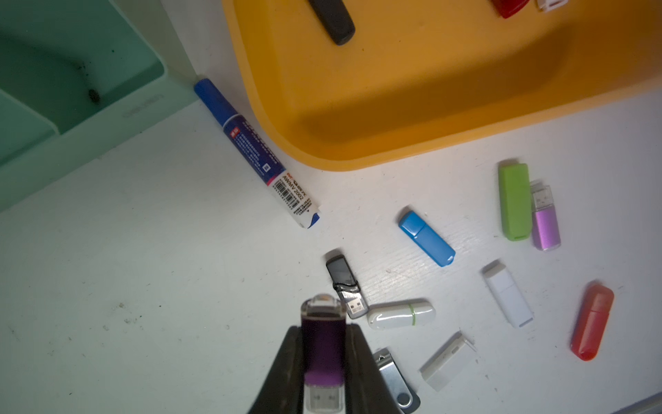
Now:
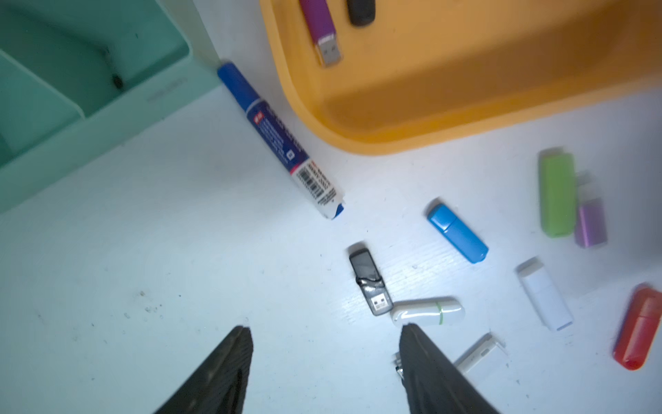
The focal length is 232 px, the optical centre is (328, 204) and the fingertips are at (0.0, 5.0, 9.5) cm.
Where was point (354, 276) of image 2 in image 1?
[331, 282]
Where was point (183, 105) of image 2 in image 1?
[161, 119]
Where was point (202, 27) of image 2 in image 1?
[178, 43]
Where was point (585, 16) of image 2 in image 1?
[534, 41]
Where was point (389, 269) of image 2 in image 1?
[365, 274]
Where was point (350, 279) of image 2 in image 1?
[327, 285]
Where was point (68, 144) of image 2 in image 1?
[42, 160]
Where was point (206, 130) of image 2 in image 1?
[184, 144]
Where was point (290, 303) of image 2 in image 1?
[270, 309]
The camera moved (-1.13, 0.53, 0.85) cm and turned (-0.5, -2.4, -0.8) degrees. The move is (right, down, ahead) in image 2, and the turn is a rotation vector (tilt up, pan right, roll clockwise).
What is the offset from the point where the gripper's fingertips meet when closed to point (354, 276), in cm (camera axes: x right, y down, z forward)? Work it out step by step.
Same point in image 1: (331, 282)
Lens distortion: small
With the camera's turn undone = (331, 282) rotated by (0.5, 2.4, 0.8) degrees = (340, 280)
Shift in x = 340 - 354 = -14 px
Pixels from centre = 340 - 328 = 12 px
Depth = (focal length · move right - pixels from centre · move ahead) / shift = (232 · (-1.13) - 12 · 0.85) / (-14) = (-262.16 - 10.2) / (-14) = -272.36 / (-14) = 19.5 cm
Right of the camera ≈ 2.2 cm
Down from the camera ≈ 5.6 cm
Offset = (right, down, depth) - fingertips = (2.2, 5.6, 19.5) - (0.0, 5.0, 9.5) = (2.2, 0.6, 10.0) cm
If I closed now, would that point be between the fingertips? no
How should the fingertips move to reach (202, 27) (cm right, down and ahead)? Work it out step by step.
Same point in image 1: (178, 43)
Lens distortion: small
With the camera's turn undone = (178, 43) rotated by (0.5, 2.4, 0.8) degrees = (193, 42)
Shift in y = 42 - 27 = 15 px
Pixels from centre = 42 - 204 = -162 px
Depth = (focal length · move down - pixels from centre · move ahead) / shift = (232 · 0.53 - (-162) · 0.85) / 15 = (122.96 - (-137.7)) / 15 = 260.66 / 15 = 17.4 cm
Right of the camera ≈ -9.5 cm
Down from the camera ≈ -12.5 cm
Offset = (right, down, depth) - fingertips = (-9.5, -12.5, 17.4) - (0.0, 5.0, 9.5) = (-9.5, -17.5, 7.9) cm
If I closed now, would that point be between the fingertips? no
